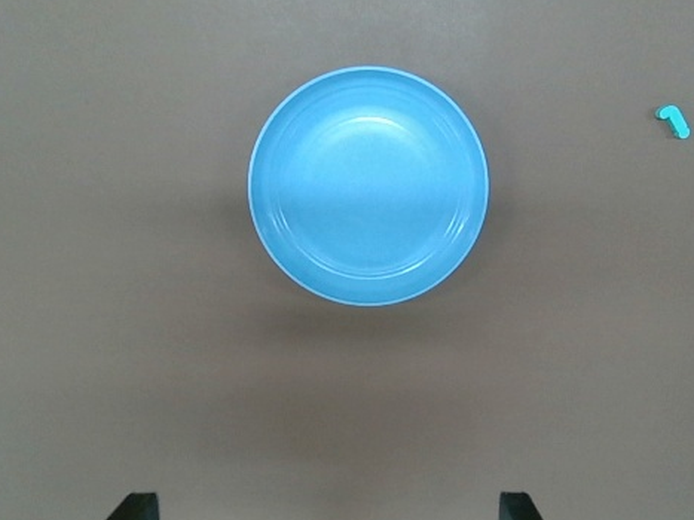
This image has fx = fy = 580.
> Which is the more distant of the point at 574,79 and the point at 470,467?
The point at 470,467
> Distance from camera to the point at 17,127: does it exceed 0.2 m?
Yes
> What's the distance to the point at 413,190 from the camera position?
About 0.494 m
